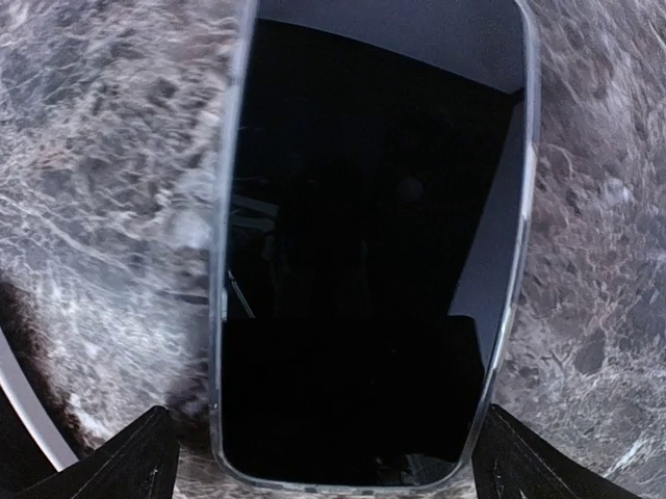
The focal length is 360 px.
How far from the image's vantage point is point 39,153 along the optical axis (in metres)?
0.084

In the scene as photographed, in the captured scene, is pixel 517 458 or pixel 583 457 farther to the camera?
pixel 583 457

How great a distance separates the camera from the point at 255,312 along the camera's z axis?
0.287ft

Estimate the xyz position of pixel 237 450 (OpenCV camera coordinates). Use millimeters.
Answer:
(-25, 59, 92)

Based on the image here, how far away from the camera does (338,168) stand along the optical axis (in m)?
0.083

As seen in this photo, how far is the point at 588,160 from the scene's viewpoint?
0.285ft

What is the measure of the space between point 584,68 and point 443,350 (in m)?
0.100

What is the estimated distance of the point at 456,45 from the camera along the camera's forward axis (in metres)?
0.078

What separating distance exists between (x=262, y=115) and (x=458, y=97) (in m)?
0.049

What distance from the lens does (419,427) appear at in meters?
0.092

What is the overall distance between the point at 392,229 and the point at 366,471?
7.3cm

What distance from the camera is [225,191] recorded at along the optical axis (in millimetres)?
85

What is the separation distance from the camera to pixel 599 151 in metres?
0.086

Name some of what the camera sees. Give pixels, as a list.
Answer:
- clear phone case (221, 270)

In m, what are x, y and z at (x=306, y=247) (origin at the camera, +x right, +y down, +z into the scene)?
(-0.004, -0.001, 0.086)

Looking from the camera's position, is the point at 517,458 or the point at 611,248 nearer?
the point at 517,458

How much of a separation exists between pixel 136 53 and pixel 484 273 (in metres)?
0.114
